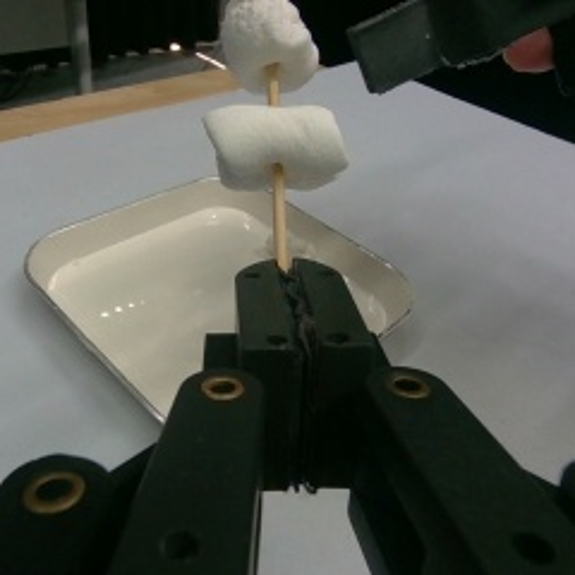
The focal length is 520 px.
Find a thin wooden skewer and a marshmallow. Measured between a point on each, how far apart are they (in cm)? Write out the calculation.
Thin wooden skewer: pixel (274, 65), depth ≈ 15.7 cm
Marshmallow: pixel (264, 32), depth ≈ 14.6 cm
Difference in the image plane ≈ 0.6 cm
Depth difference = 15.7 − 14.6 = 1.1 cm
Distance = √(difference in the image plane² + depth difference²) = √(0.6² + 1.1²) = 1.3 cm
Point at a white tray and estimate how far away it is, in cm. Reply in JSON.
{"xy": [135, 269], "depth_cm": 27.6}
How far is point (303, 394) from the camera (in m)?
0.080
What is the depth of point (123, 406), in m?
0.212
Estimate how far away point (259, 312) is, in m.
0.088
